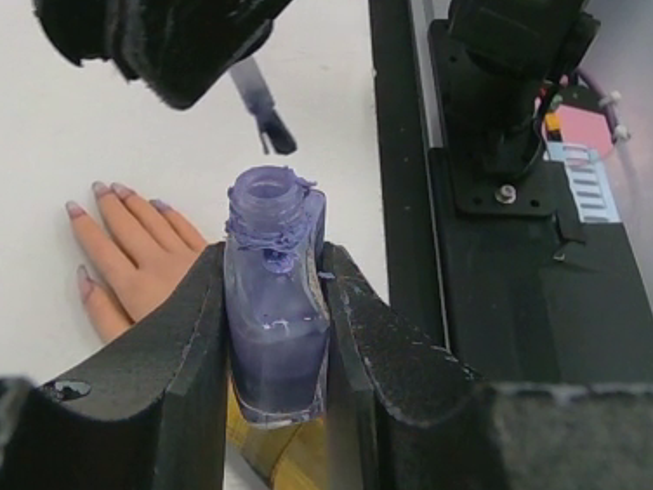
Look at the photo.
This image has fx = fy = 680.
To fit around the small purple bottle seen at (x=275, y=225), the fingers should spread 0.7 inches.
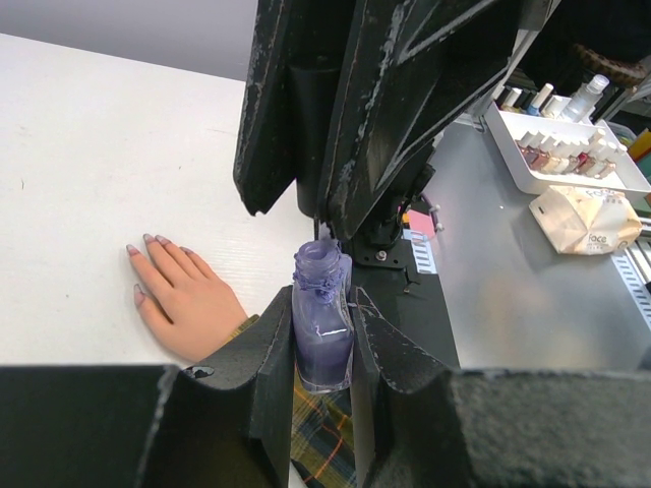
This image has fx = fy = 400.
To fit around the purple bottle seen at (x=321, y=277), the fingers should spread 0.6 inches.
